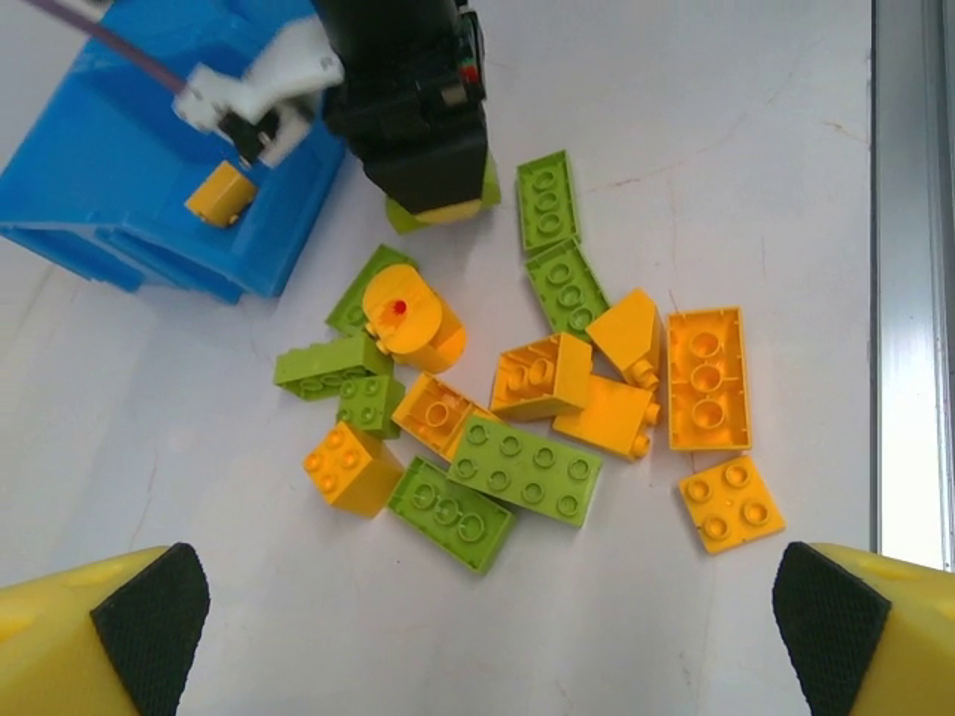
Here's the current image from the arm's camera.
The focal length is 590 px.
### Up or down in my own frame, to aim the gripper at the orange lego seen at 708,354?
down

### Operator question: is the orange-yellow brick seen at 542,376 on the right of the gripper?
yes

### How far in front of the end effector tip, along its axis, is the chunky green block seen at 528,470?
14.2 cm

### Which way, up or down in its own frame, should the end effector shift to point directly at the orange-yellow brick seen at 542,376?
down

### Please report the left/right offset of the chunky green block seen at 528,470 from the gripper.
right 2.0 cm

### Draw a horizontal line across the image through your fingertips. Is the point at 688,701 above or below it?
below

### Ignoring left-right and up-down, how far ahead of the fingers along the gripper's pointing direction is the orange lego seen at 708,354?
16.3 cm

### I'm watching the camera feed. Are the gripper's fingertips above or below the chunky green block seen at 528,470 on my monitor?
below

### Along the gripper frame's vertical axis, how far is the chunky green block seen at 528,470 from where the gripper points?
down 8.5 cm

